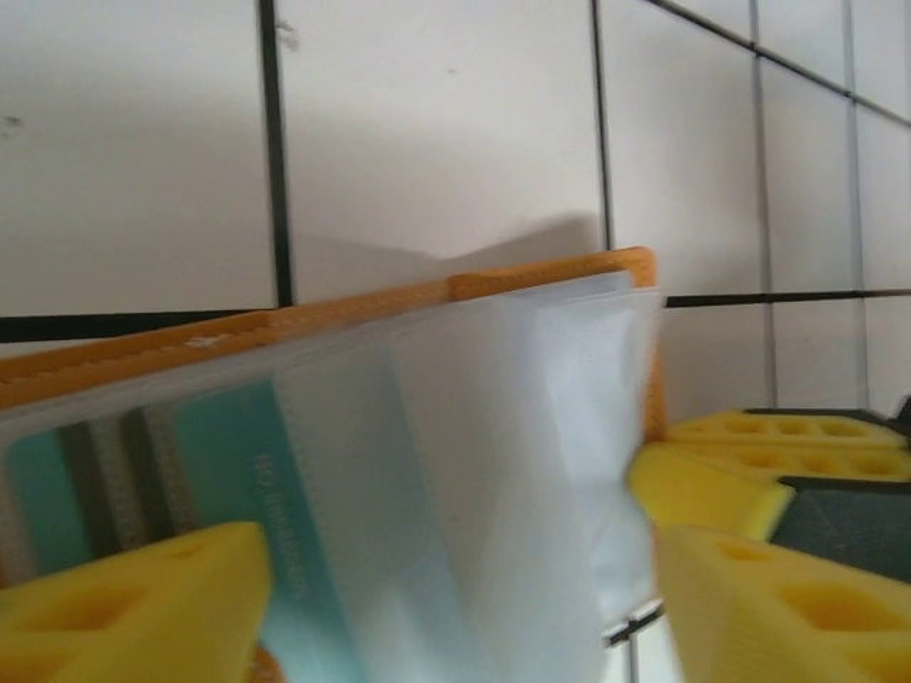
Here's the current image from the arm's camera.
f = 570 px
- How do I reposition the tool tip sideways and up or down so it's aimed at the stitched orange cover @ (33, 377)? A rough figure will do.
- 65 millimetres to the left / 30 millimetres up
- How do I reposition the tool tip sideways and up or down so it's aimed at the teal credit card? A rough figure will do.
- 50 millimetres to the left / 16 millimetres up
